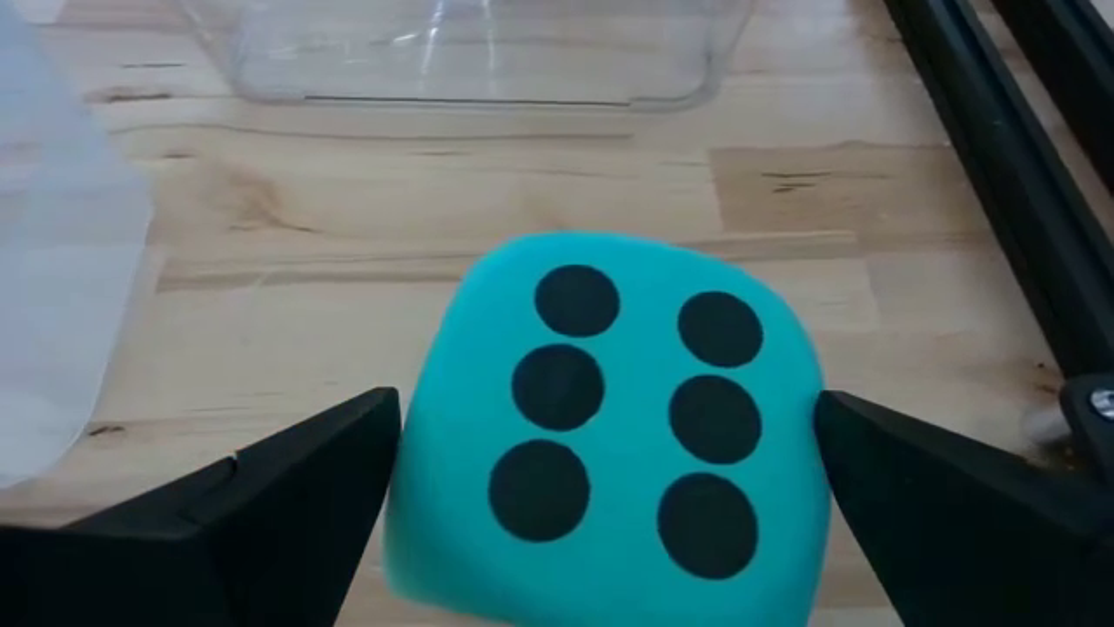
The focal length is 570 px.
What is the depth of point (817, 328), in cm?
20.3
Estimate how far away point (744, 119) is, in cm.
24.8
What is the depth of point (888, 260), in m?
0.216
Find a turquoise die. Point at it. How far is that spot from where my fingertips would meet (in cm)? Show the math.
Where the fingertips would meet: at (611, 412), depth ≈ 10.9 cm
Turquoise die: at (610, 502), depth ≈ 9.5 cm
Ahead = object depth - fingertip depth = 9.5 - 10.9 = -1.4 cm
Right of the fingertips ≈ -0.2 cm
Down from the fingertips ≈ 1.3 cm
Total distance = √(ahead² + right² + down²) = √((-1.4)² + (-0.2)² + 1.3²) = 1.9 cm
